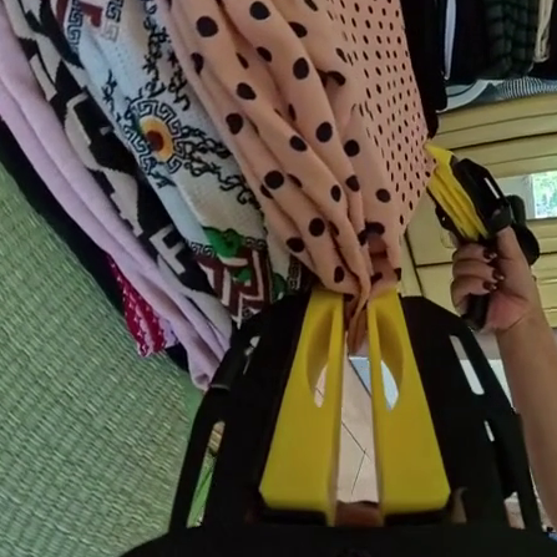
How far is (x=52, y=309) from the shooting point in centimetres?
22.8

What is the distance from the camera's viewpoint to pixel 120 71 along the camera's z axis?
0.15 meters

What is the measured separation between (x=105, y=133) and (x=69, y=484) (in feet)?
0.78

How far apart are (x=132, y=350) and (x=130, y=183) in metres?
0.13

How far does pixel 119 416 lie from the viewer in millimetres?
252

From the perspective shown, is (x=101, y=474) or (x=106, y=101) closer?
(x=106, y=101)

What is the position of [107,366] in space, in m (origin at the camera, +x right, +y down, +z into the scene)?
(-0.133, 0.064, 0.253)

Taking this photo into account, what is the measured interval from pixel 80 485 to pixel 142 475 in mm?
55

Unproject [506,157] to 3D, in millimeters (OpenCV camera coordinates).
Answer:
(698, -400, 920)

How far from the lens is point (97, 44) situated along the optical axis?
0.14 m

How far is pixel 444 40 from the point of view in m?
0.55

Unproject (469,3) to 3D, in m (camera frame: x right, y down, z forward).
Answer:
(0.323, -0.534, 0.482)

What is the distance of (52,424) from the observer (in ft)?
0.70

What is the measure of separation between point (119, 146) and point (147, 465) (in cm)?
24.0

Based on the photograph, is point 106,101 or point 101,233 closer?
point 106,101

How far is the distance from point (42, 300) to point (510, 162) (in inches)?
47.03

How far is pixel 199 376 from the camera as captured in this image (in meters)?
0.27

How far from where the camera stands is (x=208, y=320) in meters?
0.25

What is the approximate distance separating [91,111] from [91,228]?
74 millimetres

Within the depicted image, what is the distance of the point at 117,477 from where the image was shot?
0.802 feet
